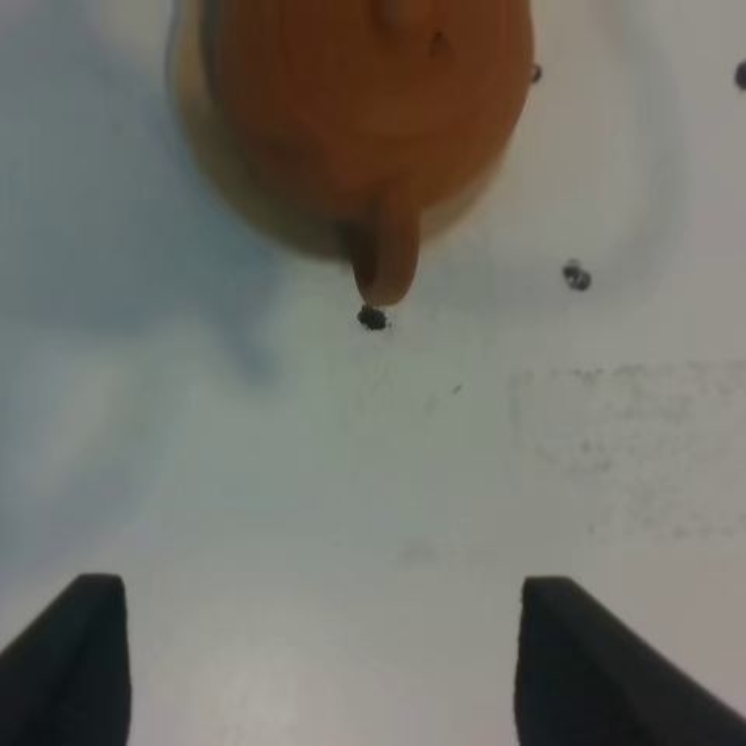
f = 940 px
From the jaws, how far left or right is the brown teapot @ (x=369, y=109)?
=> That's 0.013 m to the right.
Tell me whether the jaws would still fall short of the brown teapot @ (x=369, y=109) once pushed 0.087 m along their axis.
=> Yes.
